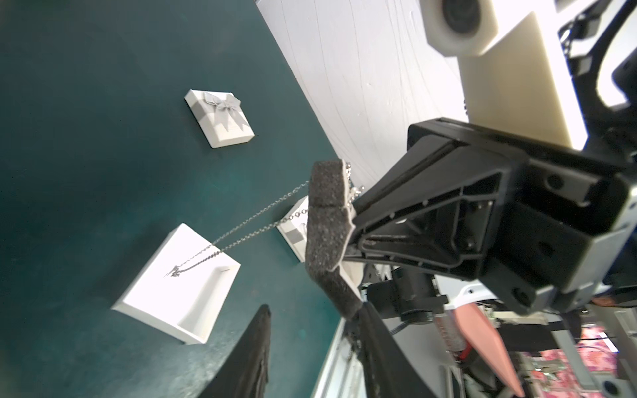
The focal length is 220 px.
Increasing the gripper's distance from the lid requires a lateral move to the right.
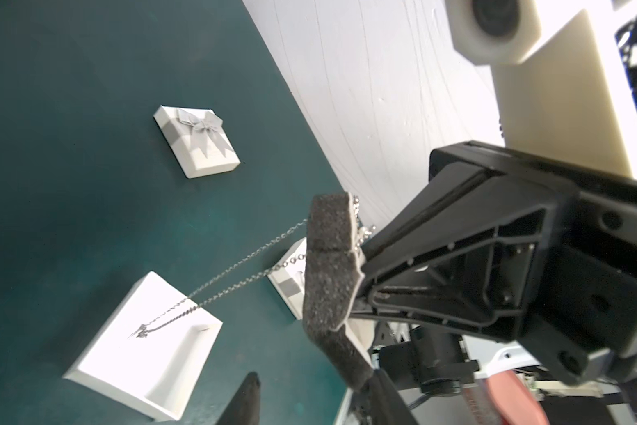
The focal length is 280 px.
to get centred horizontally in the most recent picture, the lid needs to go right.
